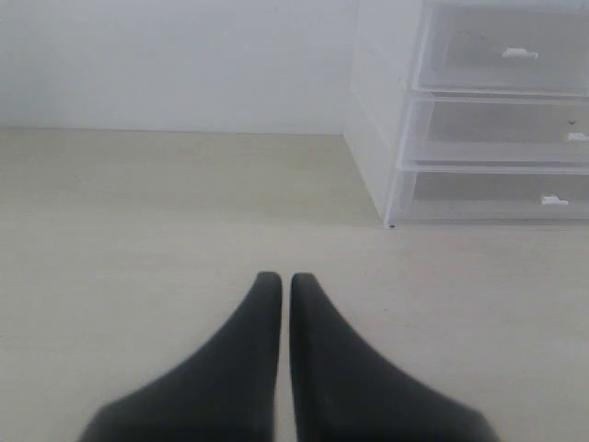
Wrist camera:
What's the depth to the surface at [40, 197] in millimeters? Approx. 519 mm.
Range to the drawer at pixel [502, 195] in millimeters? Approx. 500 mm.
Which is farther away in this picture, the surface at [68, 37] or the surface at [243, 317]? The surface at [68, 37].
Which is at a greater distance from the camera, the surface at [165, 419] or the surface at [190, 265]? The surface at [190, 265].
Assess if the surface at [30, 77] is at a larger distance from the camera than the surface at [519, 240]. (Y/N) Y.
